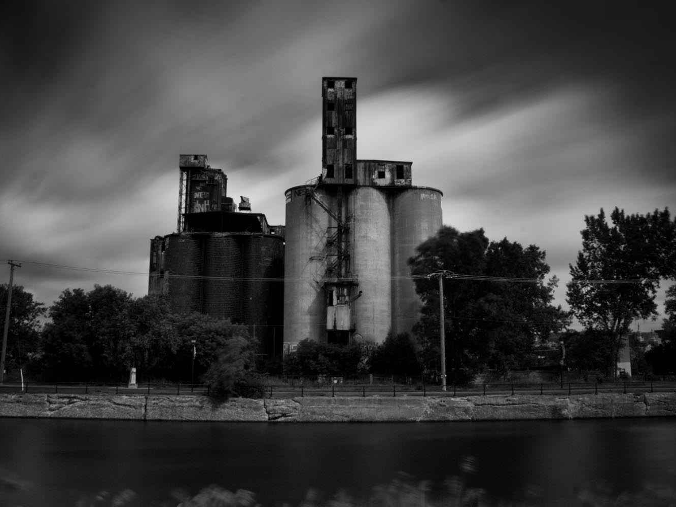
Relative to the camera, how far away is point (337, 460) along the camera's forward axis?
886 inches

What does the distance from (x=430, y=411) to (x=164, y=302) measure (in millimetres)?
31907

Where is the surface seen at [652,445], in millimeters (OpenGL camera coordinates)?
(13701, -8366, -25592)

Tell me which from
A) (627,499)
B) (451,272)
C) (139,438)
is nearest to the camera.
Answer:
(627,499)

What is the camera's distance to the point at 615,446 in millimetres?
25434

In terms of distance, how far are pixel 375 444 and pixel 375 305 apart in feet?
134

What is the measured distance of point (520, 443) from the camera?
26569mm

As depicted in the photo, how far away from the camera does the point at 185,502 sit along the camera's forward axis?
13372mm

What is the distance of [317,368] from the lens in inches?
2365

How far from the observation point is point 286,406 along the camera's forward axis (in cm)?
3666

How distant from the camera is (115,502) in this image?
600 inches

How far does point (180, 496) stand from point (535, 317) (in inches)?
1679

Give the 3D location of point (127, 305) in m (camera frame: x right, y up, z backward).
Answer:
(-19.16, -4.78, -52.97)

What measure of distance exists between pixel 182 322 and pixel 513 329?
31.3 meters

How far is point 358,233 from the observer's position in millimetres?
68402

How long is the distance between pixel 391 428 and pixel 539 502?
1799cm

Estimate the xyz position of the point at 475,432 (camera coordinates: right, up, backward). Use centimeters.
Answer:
(736, -954, -3123)

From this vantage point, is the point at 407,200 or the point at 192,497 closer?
the point at 192,497

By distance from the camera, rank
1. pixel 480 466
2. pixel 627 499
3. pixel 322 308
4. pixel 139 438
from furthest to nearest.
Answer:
1. pixel 322 308
2. pixel 139 438
3. pixel 480 466
4. pixel 627 499

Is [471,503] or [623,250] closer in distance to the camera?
[471,503]

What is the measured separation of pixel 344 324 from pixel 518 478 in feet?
152

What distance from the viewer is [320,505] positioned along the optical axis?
51.3 ft

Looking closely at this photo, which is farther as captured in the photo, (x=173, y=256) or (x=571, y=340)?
(x=173, y=256)
